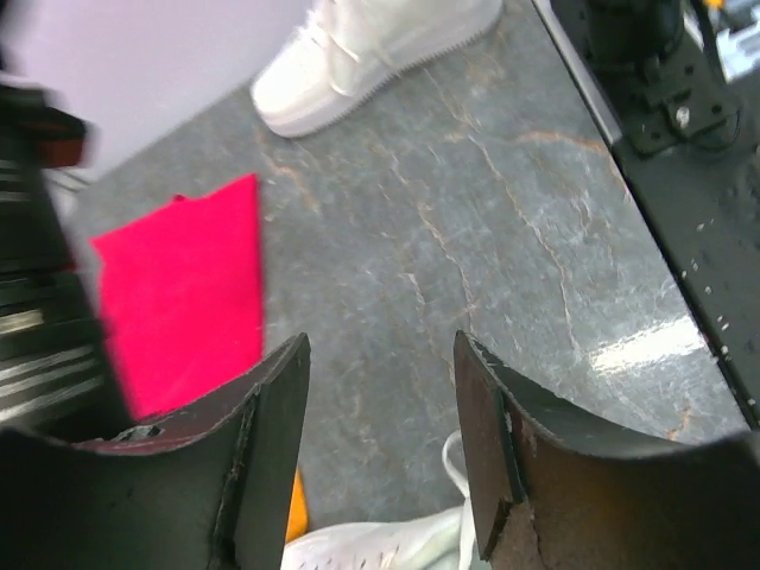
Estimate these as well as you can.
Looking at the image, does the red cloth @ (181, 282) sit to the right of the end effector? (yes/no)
no
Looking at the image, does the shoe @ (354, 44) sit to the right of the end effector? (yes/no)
no
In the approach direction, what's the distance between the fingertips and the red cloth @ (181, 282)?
0.254 m
